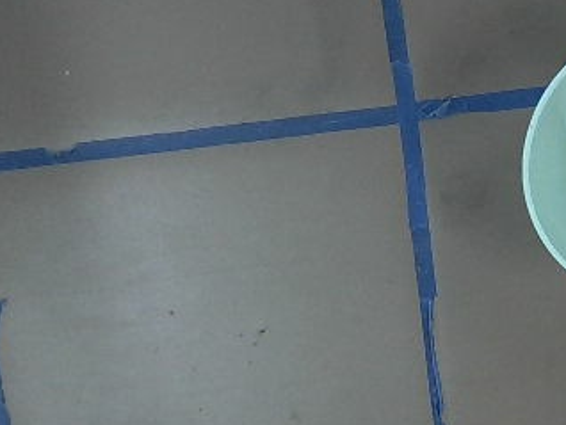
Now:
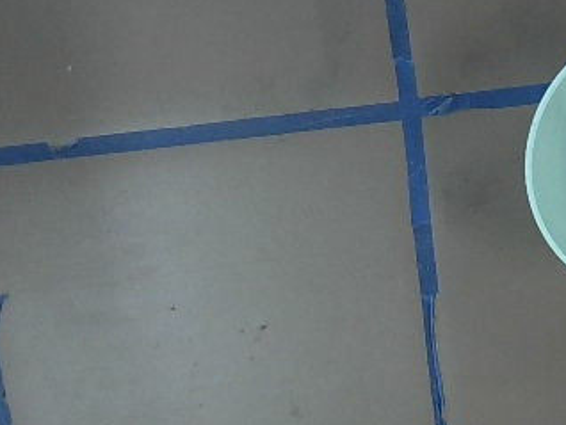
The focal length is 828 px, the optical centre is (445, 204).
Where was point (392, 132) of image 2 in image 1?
[390, 136]
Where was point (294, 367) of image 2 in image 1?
[293, 370]
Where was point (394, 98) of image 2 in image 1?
[391, 102]
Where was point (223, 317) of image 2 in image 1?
[222, 321]
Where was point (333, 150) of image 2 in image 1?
[331, 154]
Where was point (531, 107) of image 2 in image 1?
[528, 110]
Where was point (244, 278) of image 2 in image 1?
[243, 282]
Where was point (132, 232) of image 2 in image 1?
[131, 236]
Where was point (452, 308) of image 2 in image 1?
[451, 311]
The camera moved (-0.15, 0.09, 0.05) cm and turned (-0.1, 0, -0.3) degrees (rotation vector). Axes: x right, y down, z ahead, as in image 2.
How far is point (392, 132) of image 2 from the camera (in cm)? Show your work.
Same point in image 1: (390, 136)
Lens distortion: small
Corrected for the turn = (390, 136) rotated by (0.1, 0, 0.3) degrees = (390, 134)
Disparity in x = 390 − 392 = -2 px, too small to triangulate
Depth ≈ 44.2 cm
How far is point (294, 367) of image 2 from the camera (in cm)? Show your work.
Same point in image 1: (293, 370)
Lens distortion: small
Corrected for the turn = (293, 370) rotated by (0.1, 0, 0.3) degrees = (292, 368)
Disparity in x = 292 − 294 = -2 px, too small to triangulate
Depth ≈ 46.6 cm
